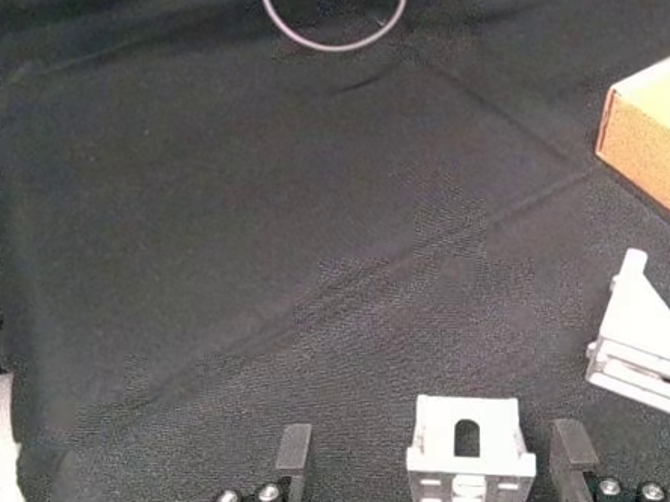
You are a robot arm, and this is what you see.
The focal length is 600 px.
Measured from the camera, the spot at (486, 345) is 23 centimeters away.
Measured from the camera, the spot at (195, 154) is 32 centimeters away.
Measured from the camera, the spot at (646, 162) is 26 centimeters away.
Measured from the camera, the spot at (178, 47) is 39 centimeters away.
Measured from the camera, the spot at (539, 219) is 27 centimeters away.
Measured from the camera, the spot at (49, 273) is 28 centimeters away.
